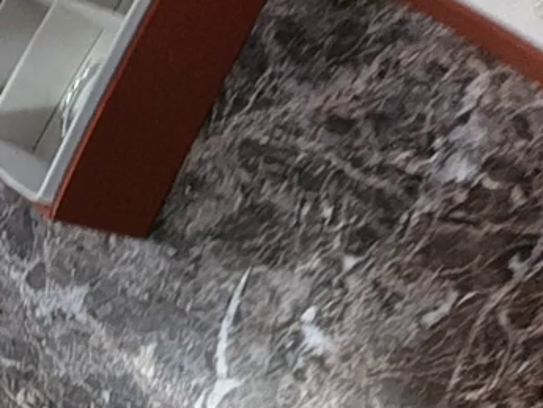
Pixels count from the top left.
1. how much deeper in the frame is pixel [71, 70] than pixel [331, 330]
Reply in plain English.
With pixel [331, 330] set to zero depth, pixel [71, 70] sits at 74 mm.
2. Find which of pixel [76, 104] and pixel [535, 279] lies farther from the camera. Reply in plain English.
Between pixel [535, 279] and pixel [76, 104], the one that lies farther from the camera is pixel [76, 104].
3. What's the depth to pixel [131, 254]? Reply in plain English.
Relative to the camera, pixel [131, 254] sits at a depth of 239 mm.
